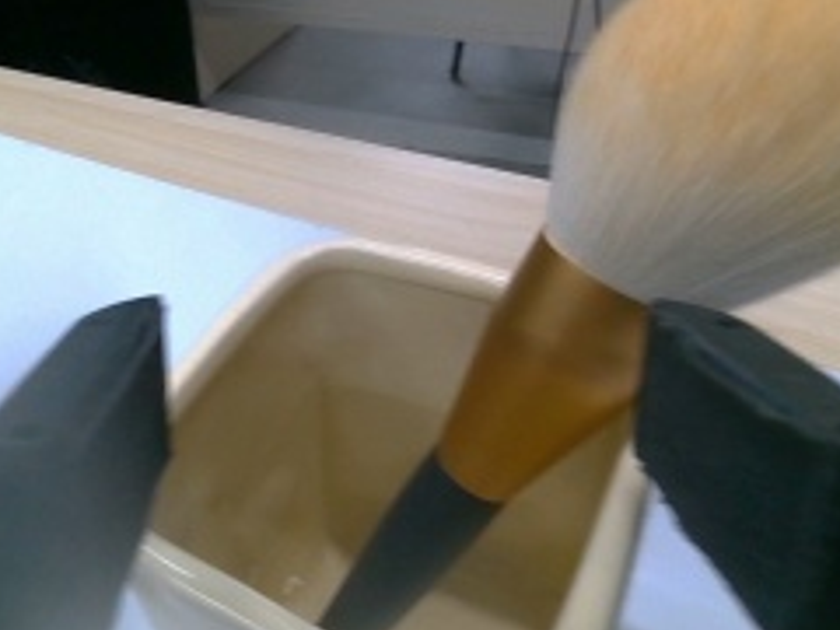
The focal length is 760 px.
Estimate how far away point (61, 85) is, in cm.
54.5
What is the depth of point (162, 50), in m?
1.318
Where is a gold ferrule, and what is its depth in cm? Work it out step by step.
Pixel: (551, 383)
Edges: (477, 346), (611, 423)
Apparent size = sqrt((611 - 477)^2 + (423 - 346)^2) = 155 px
Physical size ≈ 2.5 cm
Depth = focal length * physical size / apparent size = 760 * 2.5 / 155 = 12.3 cm
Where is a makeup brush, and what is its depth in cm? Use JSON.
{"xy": [771, 99], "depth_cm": 8.9}
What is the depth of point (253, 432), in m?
0.161
